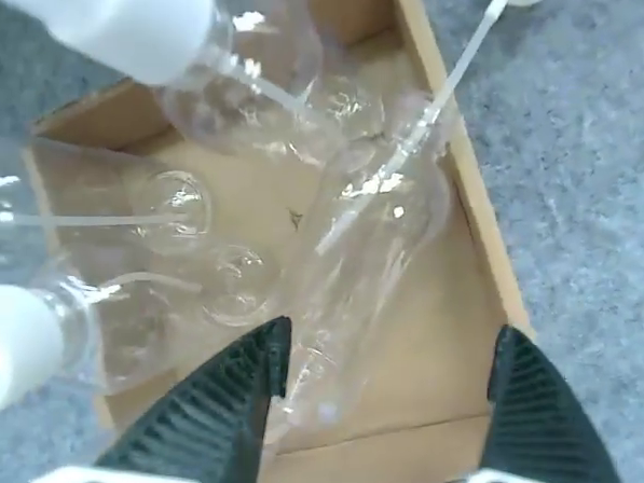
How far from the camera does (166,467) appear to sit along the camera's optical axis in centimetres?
8.0

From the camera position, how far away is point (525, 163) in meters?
0.169

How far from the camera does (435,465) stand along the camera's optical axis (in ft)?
0.512

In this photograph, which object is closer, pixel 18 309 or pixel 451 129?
pixel 18 309

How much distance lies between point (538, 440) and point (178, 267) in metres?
0.168

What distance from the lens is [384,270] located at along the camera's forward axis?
0.595ft

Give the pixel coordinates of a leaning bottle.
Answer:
[370,253]

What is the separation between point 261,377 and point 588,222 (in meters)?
0.124

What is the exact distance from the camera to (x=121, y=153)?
21.9 cm

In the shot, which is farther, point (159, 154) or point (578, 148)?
point (159, 154)

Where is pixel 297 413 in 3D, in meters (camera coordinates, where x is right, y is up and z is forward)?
(-0.010, -0.071, 0.200)

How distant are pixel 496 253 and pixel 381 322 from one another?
2.58 inches

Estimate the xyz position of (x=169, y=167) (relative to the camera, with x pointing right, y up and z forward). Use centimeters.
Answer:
(-6.6, 3.2, 21.2)

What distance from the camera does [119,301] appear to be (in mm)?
125

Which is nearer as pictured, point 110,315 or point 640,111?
point 110,315

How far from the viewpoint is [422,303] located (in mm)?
182

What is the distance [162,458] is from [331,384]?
0.119 meters

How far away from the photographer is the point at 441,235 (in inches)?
7.04
